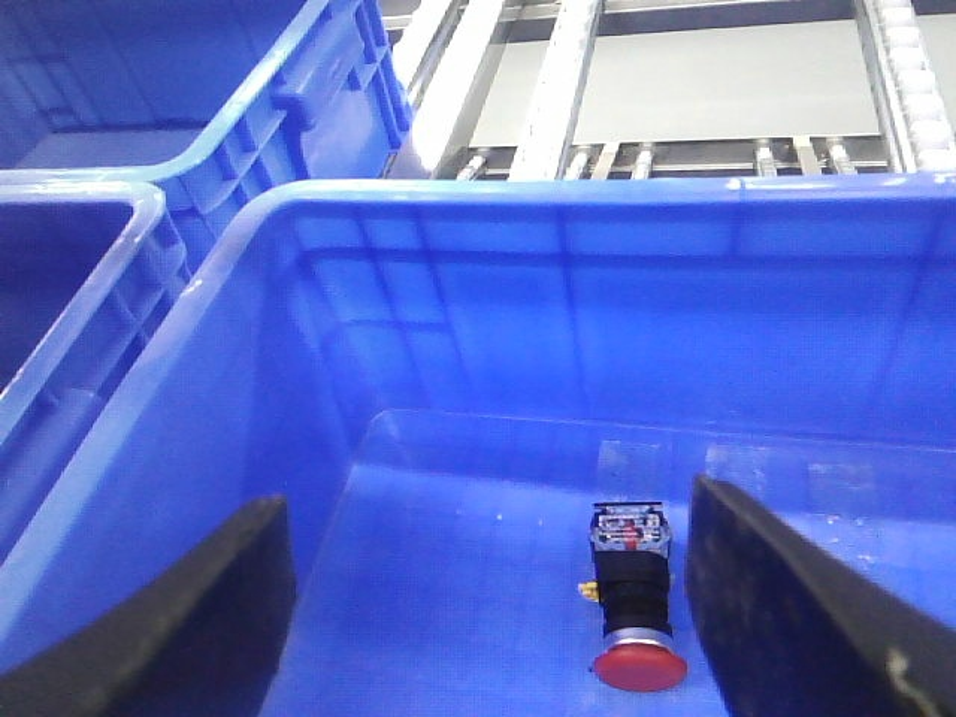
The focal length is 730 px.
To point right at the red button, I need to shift 6.3 cm to the right and 15.5 cm down.
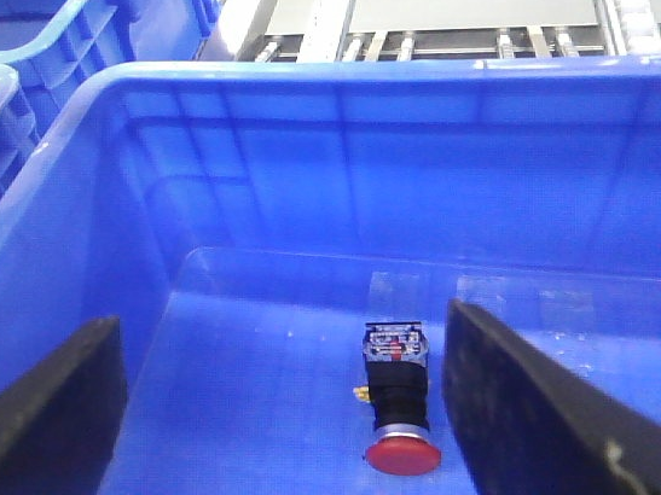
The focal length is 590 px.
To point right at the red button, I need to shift 6.0 cm to the right and 15.5 cm down.
